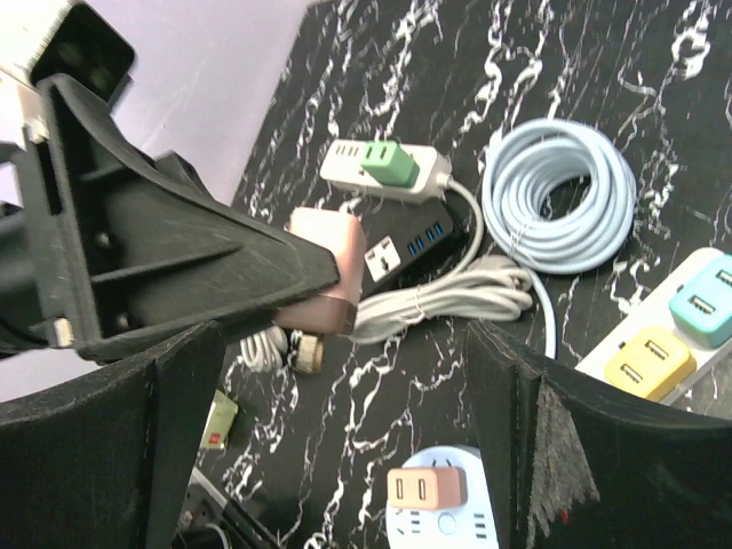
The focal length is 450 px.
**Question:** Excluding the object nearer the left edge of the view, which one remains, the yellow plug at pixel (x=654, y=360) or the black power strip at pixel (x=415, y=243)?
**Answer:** the yellow plug

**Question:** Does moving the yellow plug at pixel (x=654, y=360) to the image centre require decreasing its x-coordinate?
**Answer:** yes

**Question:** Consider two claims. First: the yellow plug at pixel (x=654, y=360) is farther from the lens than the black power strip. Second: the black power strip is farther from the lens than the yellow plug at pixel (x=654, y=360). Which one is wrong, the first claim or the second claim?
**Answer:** the first claim

